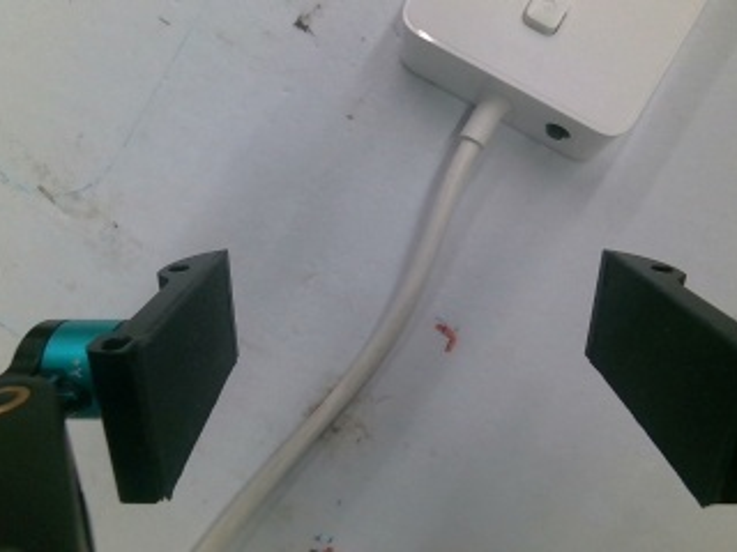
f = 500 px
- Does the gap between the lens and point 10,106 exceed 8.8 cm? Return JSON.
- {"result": true}
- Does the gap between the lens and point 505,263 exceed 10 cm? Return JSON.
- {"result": true}
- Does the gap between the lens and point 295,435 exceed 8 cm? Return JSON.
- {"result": true}
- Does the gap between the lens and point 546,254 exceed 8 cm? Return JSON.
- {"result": true}
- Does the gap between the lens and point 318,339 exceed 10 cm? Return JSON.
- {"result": true}
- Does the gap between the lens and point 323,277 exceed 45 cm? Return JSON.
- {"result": false}
